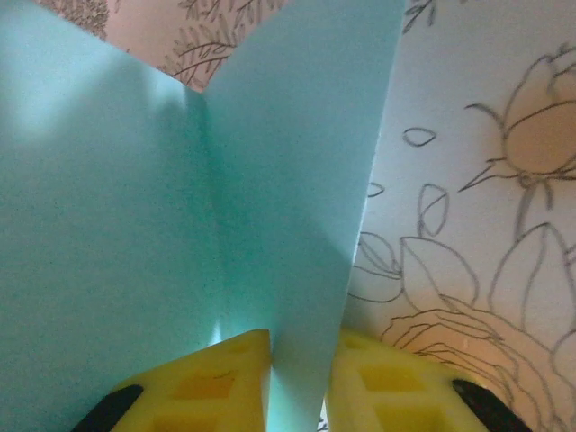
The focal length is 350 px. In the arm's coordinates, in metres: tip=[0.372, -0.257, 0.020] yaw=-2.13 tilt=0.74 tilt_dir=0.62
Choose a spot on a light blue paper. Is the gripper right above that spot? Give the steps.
Light blue paper: pixel (175, 220)
Spot straight below the gripper: (297, 344)
Gap right in the picture ~ -0.022 m
Gap up in the picture ~ 0.035 m
Picture right, in the arm's axes = (cos(yaw), sin(yaw)) = (cos(-2.13), sin(-2.13)) = (-0.531, -0.848)
Picture up, in the arm's axes = (-sin(yaw), cos(yaw)) = (0.848, -0.531)
Move = gap right * picture right + gap up * picture up = -0.022 * (-0.531, -0.848) + 0.035 * (0.848, -0.531) = (0.041, 0.000) m
Target = tip + move = (0.372, -0.257) + (0.041, 0.000) = (0.413, -0.257) m
Length of the move = sqrt(0.041**2 + 0.000**2) = 0.041 m
Lined up (within 0.02 m)? 0.041 >= 0.02, so no
